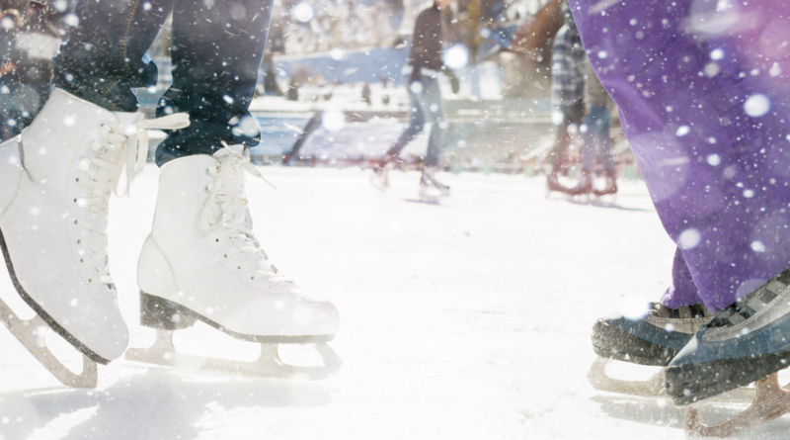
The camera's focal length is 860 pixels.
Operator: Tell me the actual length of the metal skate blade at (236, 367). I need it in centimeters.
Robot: Roughly 26.6 cm.
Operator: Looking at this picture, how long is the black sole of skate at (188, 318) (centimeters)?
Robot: Roughly 24.5 cm.
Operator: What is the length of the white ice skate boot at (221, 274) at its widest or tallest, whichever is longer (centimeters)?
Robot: Roughly 30.4 cm.
